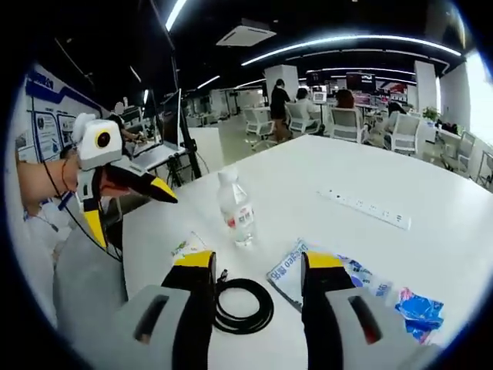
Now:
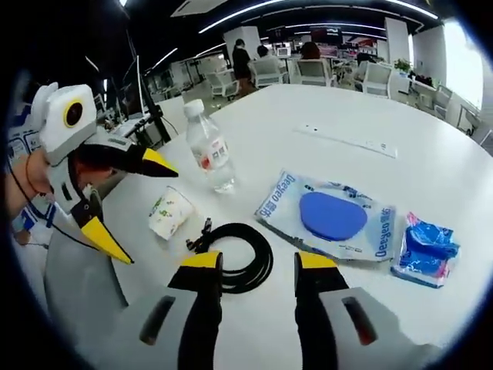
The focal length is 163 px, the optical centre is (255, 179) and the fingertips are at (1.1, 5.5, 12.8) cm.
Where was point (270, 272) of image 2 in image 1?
[269, 322]
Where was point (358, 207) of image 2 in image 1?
[358, 281]
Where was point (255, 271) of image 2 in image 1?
[256, 320]
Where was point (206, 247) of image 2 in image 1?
[218, 292]
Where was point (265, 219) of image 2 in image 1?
[274, 281]
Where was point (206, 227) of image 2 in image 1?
[221, 277]
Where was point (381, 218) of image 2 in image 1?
[377, 293]
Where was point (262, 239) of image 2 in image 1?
[267, 296]
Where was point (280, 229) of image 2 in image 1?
[285, 292]
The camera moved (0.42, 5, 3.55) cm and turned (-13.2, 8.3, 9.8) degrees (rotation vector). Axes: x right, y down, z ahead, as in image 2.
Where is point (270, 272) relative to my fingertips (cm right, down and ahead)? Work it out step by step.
In image 1: (269, 322)
Lens distortion: too large to triangulate
Depth by eye ≈ 18.5 cm
Right of the camera ≈ 1.9 cm
Down from the camera ≈ 12.1 cm
From the fingertips = (right, down, depth) - fingertips = (1.9, 12.1, 18.5) - (1.1, 5.5, 12.8) = (0.8, 6.6, 5.7) cm
Between the fingers? no
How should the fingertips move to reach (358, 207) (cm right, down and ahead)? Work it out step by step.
In image 1: (358, 281)
Lens distortion: too large to triangulate
Depth by eye ≈ 21.2 cm
Right of the camera ≈ 15.9 cm
Down from the camera ≈ 4.4 cm
From the fingertips = (right, down, depth) - fingertips = (15.9, 4.4, 21.2) - (1.1, 5.5, 12.8) = (14.8, -1.1, 8.4) cm
Between the fingers? no
